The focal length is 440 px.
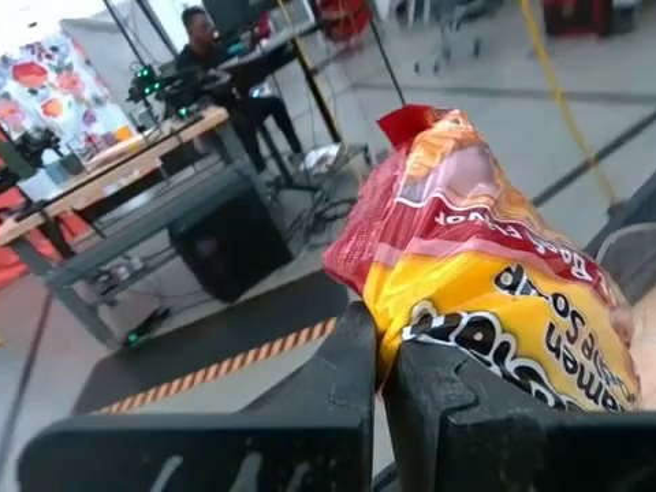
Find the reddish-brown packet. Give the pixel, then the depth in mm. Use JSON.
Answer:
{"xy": [425, 328], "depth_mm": 85}

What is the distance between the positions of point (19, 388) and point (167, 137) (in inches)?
70.79

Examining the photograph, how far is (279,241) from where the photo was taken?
2372 millimetres

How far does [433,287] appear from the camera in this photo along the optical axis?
8.9 centimetres

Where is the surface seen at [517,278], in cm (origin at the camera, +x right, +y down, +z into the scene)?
(4.0, 0.7, 9.2)

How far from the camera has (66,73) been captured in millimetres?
2833

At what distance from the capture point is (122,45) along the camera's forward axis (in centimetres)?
315.9

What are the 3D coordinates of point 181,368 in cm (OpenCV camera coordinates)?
(-68.1, 56.9, 206.7)

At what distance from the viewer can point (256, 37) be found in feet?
7.462

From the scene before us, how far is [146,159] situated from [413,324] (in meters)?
2.068

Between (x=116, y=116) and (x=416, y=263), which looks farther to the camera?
(x=116, y=116)

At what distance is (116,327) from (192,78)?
57.16 inches

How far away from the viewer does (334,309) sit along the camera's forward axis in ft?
6.367

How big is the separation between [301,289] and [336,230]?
1.582ft

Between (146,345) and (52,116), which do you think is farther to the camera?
(52,116)

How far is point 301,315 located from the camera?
200.8cm

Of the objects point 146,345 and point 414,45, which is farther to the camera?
point 414,45

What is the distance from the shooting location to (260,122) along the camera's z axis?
265.7cm
